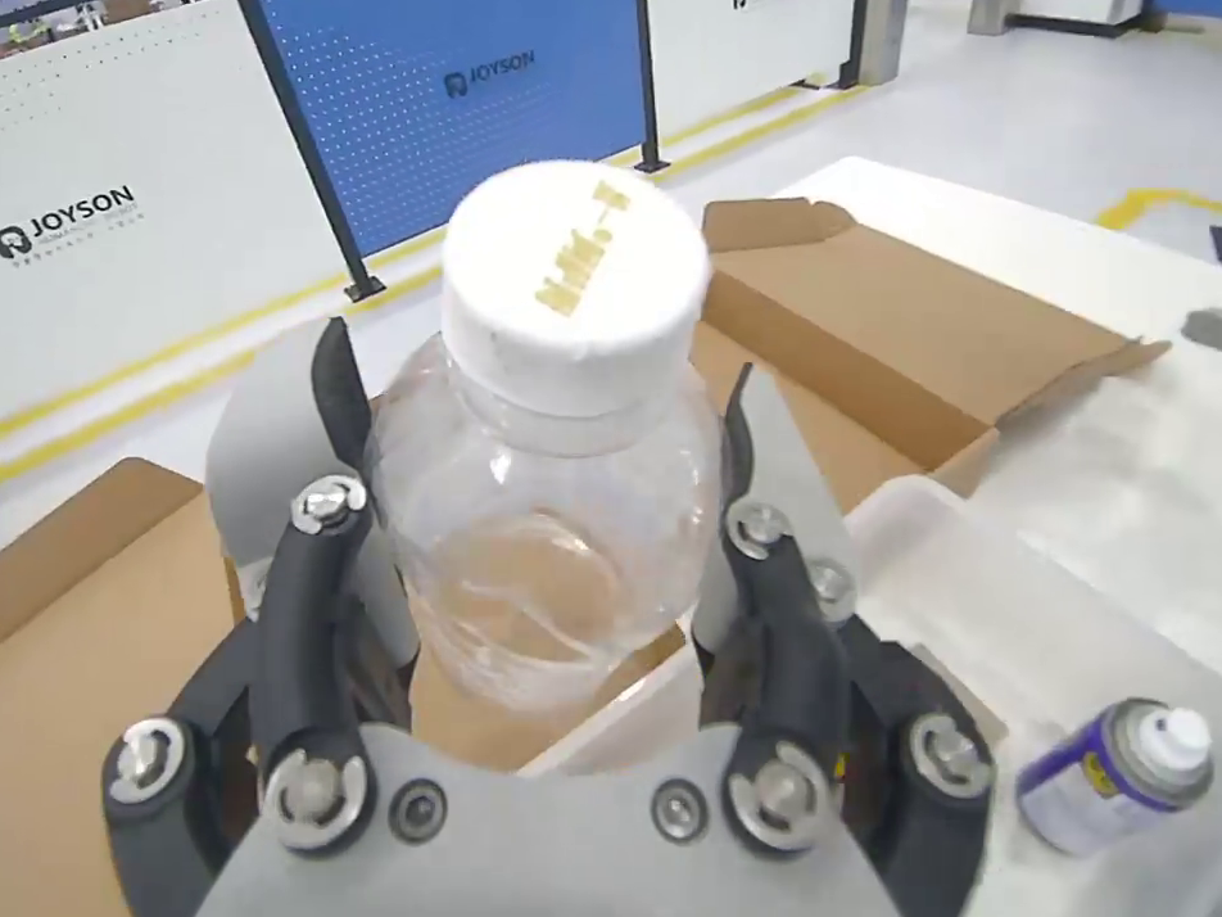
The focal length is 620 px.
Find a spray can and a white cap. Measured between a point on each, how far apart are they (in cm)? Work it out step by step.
Spray can: at (1141, 760), depth ≈ 22.5 cm
White cap: at (576, 275), depth ≈ 7.9 cm
Gap across the image ≈ 28.0 cm
Depth gap = 22.5 - 7.9 = 14.6 cm
Total distance = √(gap across the image² + depth gap²) = √(28.0² + 14.6²) = 31.6 cm
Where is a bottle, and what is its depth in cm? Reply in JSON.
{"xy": [547, 441], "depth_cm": 8.8}
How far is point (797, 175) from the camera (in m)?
2.819
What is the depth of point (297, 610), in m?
0.078
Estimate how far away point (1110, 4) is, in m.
3.547
